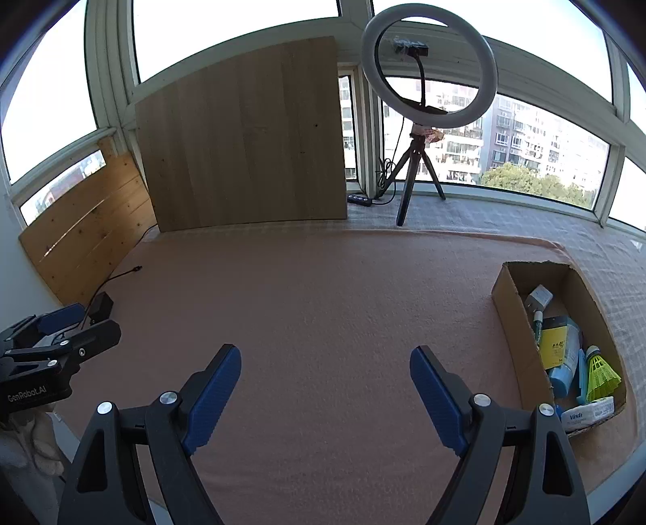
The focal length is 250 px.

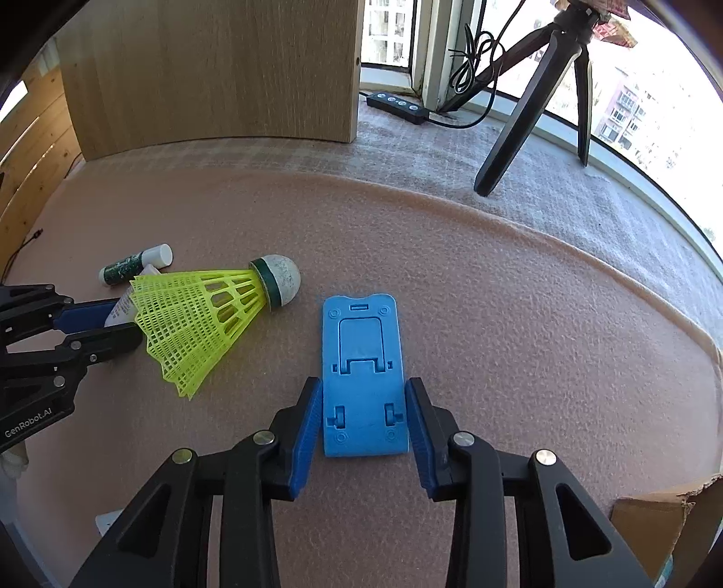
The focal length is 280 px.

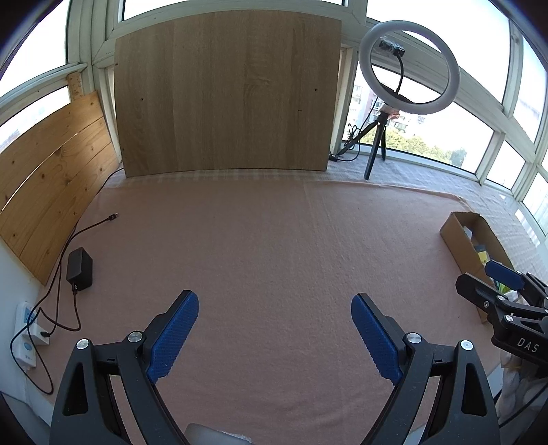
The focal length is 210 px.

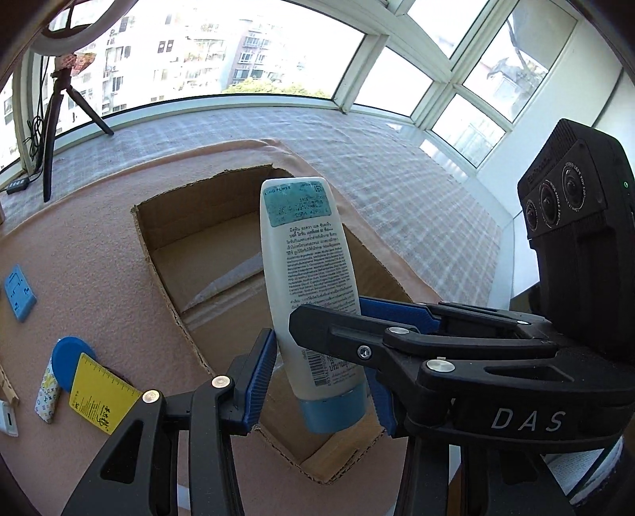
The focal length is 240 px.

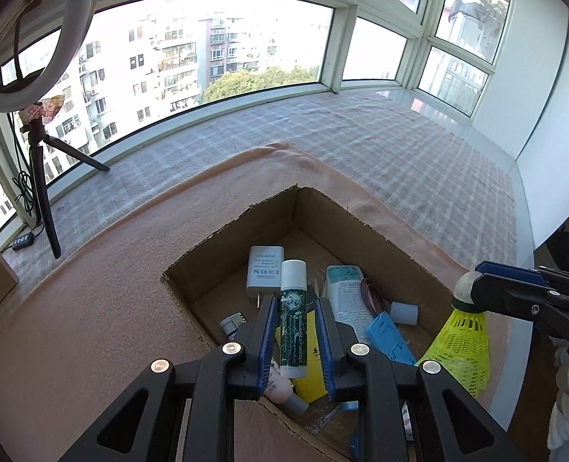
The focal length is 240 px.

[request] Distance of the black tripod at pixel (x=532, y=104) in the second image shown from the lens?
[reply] 4.9 inches
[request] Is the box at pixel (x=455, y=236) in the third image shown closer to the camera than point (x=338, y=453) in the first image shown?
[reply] nope
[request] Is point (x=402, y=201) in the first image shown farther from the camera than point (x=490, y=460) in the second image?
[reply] yep
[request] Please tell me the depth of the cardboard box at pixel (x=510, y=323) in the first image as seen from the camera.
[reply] 10.4 inches
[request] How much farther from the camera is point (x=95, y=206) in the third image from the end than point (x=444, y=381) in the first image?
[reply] 12.0 inches
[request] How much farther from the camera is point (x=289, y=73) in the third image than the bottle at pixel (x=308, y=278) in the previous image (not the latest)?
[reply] 10.1 inches
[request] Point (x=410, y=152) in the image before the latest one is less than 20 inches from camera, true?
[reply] nope
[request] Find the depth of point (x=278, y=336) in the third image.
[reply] 9.7 inches
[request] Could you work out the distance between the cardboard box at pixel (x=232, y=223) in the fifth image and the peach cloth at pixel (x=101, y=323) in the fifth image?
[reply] 7.3 inches
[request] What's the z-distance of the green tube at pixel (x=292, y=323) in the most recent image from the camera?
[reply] 4.2 inches
